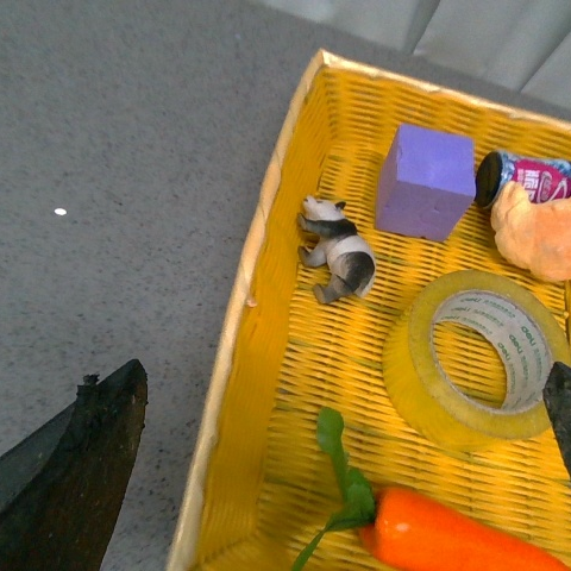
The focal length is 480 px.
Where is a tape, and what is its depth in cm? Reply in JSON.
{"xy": [489, 303], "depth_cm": 31.9}
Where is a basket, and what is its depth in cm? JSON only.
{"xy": [295, 356], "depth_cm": 31.6}
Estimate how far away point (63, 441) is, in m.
0.073
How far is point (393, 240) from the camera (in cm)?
37.9
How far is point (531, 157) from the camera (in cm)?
41.1
